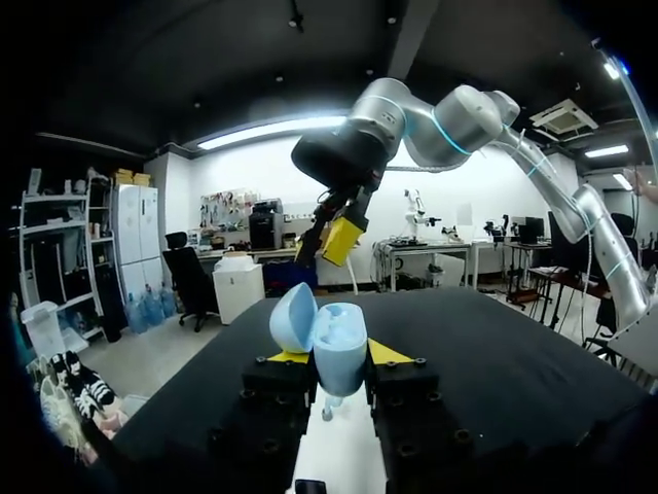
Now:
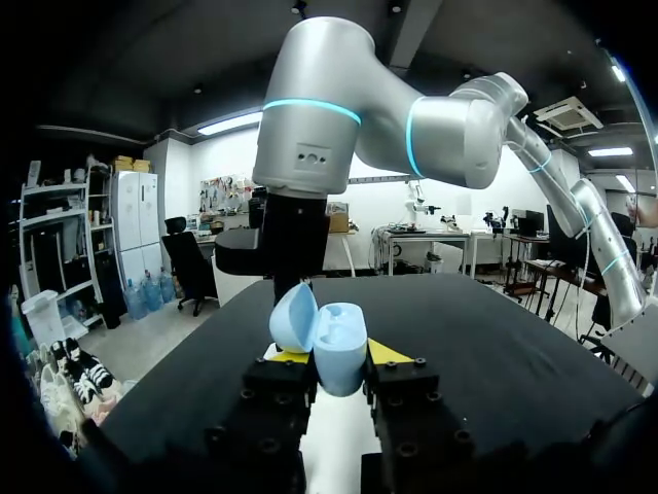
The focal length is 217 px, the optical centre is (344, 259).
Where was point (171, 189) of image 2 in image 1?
[171, 204]
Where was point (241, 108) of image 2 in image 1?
[241, 123]
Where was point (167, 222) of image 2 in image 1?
[167, 237]
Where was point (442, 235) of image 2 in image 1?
[443, 246]
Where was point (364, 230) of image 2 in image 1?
[365, 244]
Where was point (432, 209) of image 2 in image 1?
[432, 221]
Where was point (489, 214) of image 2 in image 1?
[490, 223]
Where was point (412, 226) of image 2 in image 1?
[414, 239]
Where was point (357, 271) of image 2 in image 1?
[359, 285]
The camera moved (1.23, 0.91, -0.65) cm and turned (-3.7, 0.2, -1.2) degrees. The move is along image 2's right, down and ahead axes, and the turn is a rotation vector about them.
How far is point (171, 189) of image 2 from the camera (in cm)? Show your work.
Same point in image 1: (171, 204)
Lens distortion: too large to triangulate
Estimated depth ≈ 253.3 cm
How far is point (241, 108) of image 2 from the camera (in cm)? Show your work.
Same point in image 1: (241, 123)
Lens distortion: too large to triangulate
Estimated depth ≈ 235.9 cm
